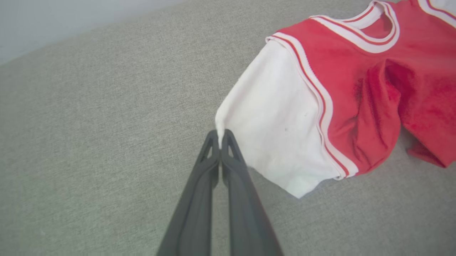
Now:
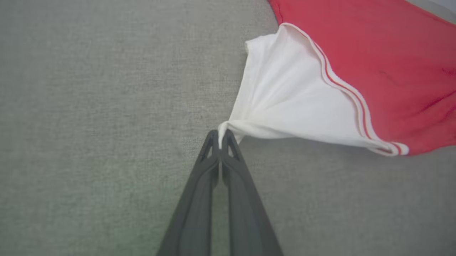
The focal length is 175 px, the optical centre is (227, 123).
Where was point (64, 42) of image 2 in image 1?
[55, 225]
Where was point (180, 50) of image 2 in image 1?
[170, 213]
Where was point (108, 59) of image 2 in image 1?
[105, 244]
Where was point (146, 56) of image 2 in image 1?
[139, 232]
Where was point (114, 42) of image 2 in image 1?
[102, 218]
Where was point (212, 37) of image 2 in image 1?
hidden
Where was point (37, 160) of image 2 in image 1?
out of view
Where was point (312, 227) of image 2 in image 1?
out of view
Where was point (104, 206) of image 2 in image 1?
out of view
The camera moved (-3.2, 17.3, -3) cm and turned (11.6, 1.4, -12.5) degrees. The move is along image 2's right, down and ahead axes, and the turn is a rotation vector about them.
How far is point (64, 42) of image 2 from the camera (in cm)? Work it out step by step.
Same point in image 1: (55, 225)
Lens distortion: too large to triangulate
Depth by eye ~ 16.6 cm
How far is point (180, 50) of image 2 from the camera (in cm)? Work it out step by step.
Same point in image 1: (170, 213)
Lens distortion: small
With the camera's turn undone = (170, 213) rotated by (-11.6, -1.4, 12.5) degrees = (132, 247)
Disparity in y = 247 - 50 = 197 px
Pixels from centre = 247 - 123 = 124 px
Depth = (focal length * move down - pixels from centre * move ahead) / disparity = (175 * 17.3 - 124 * (-3)) / 197 = (3027.5 - (-372)) / 197 = 3399.5 / 197 = 17.3 cm
